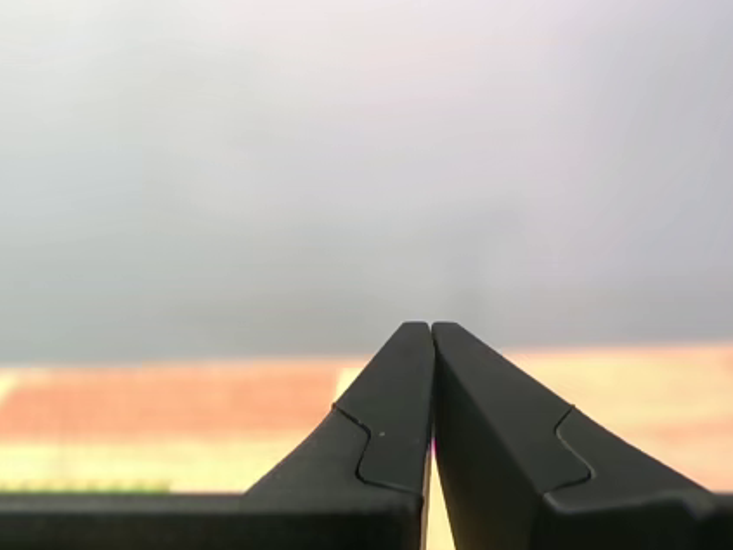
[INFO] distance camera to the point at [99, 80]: 39.4 inches.
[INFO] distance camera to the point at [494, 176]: 40.5 inches.
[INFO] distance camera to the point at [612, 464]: 2.5 inches.
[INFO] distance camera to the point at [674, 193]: 40.0 inches.
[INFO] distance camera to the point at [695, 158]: 38.9 inches.
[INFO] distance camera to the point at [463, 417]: 3.3 inches.
